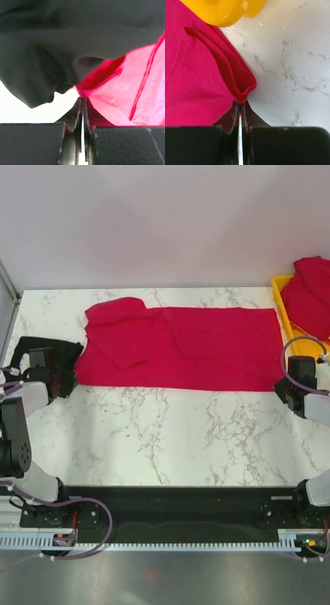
**Question:** Does point <262, 23> fall at a range of less than 20 centimetres from the camera?
**Answer:** yep

**Question:** What's the spatial distance between point <180, 50> and the yellow tray at <222, 10>?
**Answer:** approximately 12.4 centimetres

**Question:** Would you say point <182, 61> is behind point <235, 96>, depth-wise, from the camera's view?
**Answer:** yep

